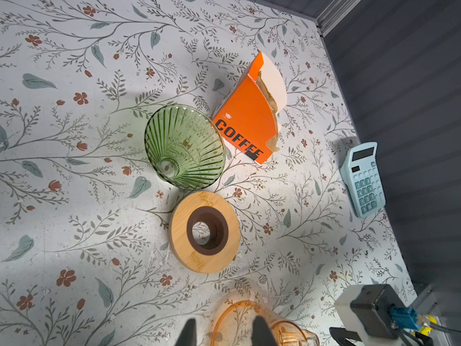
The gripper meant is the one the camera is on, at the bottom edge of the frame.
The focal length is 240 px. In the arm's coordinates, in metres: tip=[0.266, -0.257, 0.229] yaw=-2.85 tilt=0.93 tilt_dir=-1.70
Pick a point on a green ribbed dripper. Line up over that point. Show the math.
Green ribbed dripper: at (185, 145)
Going straight down, the gripper lands at: (128, 306)
Gap right in the picture ≈ 0.042 m
Gap up in the picture ≈ 0.185 m
Picture right, in the arm's axes = (cos(yaw), sin(yaw)) = (cos(-2.85), sin(-2.85)) = (-0.958, -0.287)
Picture up, in the arm's axes = (-sin(yaw), cos(yaw)) = (0.287, -0.958)
Move = gap right × picture right + gap up × picture up = 0.042 × (-0.958, -0.287) + 0.185 × (0.287, -0.958) = (0.013, -0.189) m
New position = tip + move = (0.266, -0.257) + (0.013, -0.189) = (0.279, -0.446) m
Distance to move = √(0.013² + (-0.189)²) = 0.189 m
Lined up before moving (within 0.02 m)? 0.189 ≥ 0.02, so no
